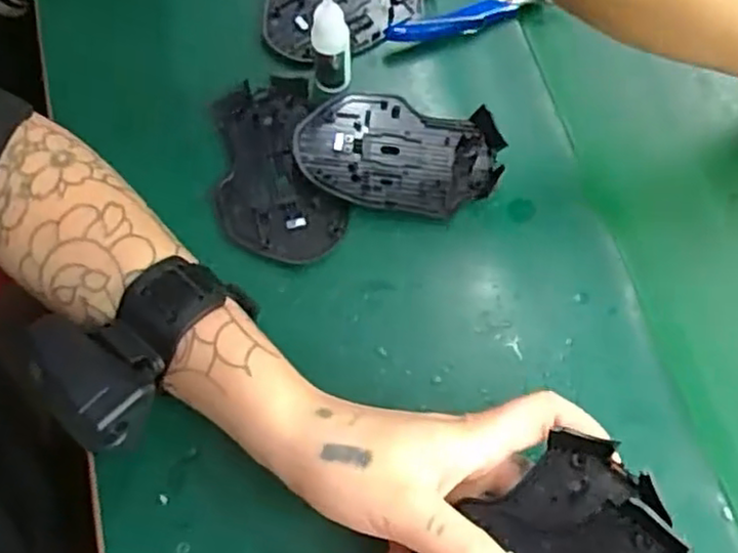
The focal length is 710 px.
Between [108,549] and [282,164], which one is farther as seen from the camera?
[282,164]

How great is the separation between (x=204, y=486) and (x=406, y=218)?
178 mm

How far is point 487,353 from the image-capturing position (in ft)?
1.245

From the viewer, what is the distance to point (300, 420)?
11.71 inches

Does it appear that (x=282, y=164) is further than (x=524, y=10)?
No

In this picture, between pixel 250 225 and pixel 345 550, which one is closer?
pixel 345 550

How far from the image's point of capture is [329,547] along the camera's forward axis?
0.342 metres

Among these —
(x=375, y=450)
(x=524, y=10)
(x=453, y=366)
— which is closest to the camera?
(x=375, y=450)

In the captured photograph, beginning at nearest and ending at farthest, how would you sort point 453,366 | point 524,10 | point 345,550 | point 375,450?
point 375,450
point 345,550
point 453,366
point 524,10

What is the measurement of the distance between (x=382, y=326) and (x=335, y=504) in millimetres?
120

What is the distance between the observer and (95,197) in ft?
1.110

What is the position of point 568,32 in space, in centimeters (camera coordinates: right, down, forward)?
(13.5, -16.6, 47.9)

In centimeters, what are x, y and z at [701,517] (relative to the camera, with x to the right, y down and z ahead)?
(16.5, 12.0, 35.1)

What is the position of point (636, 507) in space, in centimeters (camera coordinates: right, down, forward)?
(9.9, 8.6, 26.3)

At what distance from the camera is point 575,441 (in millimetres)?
296

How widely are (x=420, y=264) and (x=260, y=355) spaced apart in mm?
117

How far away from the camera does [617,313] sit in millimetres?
390

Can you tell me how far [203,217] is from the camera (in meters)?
0.406

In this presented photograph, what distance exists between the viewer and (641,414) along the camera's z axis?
369 millimetres

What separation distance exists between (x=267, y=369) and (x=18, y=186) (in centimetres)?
14.9

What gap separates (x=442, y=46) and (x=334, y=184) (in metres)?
0.130

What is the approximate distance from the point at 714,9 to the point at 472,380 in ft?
0.672

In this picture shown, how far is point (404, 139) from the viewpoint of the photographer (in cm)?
41.7
